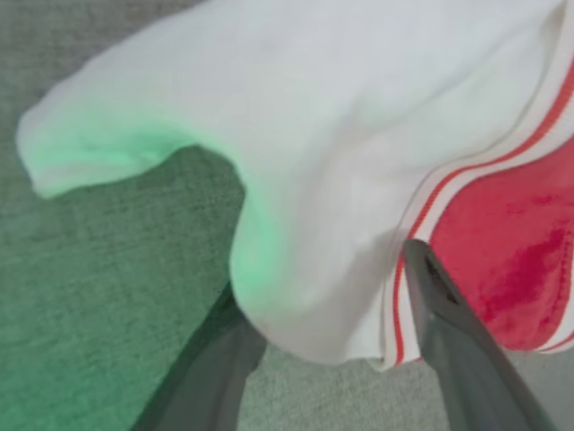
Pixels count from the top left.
Query: Measured from the camera, is the surface at (205, 287) farther than the surface at (20, 93)?
Result: Yes
Query: distance from camera to the surface at (222, 232)?
Result: ~10.5cm
Query: Camera-to-surface at (61, 385) range?
Result: ~10.0cm
Query: Could you check if the surface at (16, 316) is closer to the camera than 5cm?
Result: No
Query: dist the surface at (16, 316) to the surface at (133, 342)?
Result: ~2.5cm
Query: how far away is the surface at (95, 358) from the camera in this shot
Result: ~10.1cm
Query: What's the depth of the surface at (133, 342) in this frame?
Result: ~10.3cm
